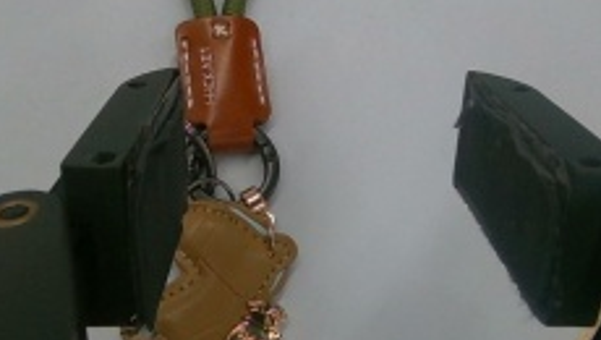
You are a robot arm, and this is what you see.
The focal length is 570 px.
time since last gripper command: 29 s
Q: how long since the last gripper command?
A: It's been 29 s since the last gripper command.
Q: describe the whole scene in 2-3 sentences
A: Two black gripper jaws come in from the left and right over a plain, light grey-white surface. Behind the left jaw is a keychain with a stitched orange-brown leather piece on a green cord, dark metal rings and a tan leather charm with rose-gold metal bits. The area between the keychain and the right jaw is empty.
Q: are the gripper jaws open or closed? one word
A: Open
Q: Looking at this photo, what's the depth of the tan leather charm at (226,315)?
A: Roughly 0.147 metres
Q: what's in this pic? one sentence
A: A set of leather key fobs with dark metal rings lies on a pale surface, seen between two black gripper jaws.
